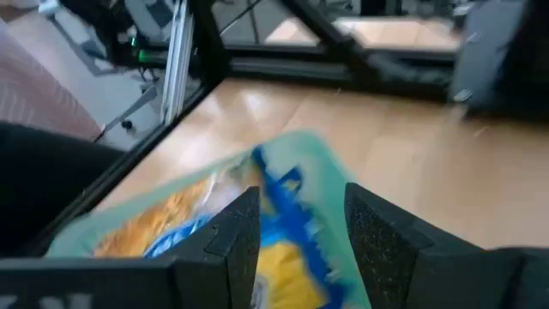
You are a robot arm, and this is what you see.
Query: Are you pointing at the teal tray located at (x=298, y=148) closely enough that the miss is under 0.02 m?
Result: no
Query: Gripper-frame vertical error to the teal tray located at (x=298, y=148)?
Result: 0.039 m down
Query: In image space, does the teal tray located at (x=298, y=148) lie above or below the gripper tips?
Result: above
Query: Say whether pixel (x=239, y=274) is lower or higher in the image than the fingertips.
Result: lower
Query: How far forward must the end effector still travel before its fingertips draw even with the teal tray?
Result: about 0.174 m
